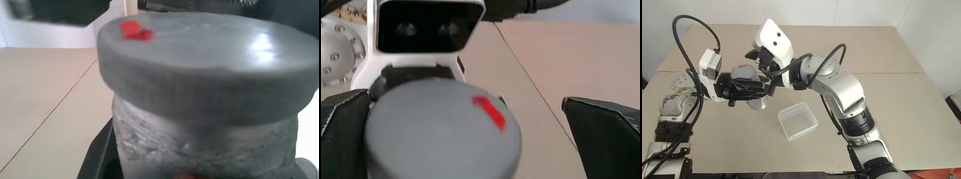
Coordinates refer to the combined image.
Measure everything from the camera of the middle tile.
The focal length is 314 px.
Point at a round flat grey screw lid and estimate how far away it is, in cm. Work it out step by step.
Pixel: (443, 137)
Opposite edges: (365, 137), (520, 146)
Size in the image = sqrt((520 - 365)**2 + (146 - 137)**2) = 155 px
Actual size ~ 4.4 cm
Distance = focal length * actual size / size in the image = 314 * 4.4 / 155 = 8.9 cm
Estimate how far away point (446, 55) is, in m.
0.15
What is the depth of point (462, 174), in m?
0.08
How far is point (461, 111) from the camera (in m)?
0.10
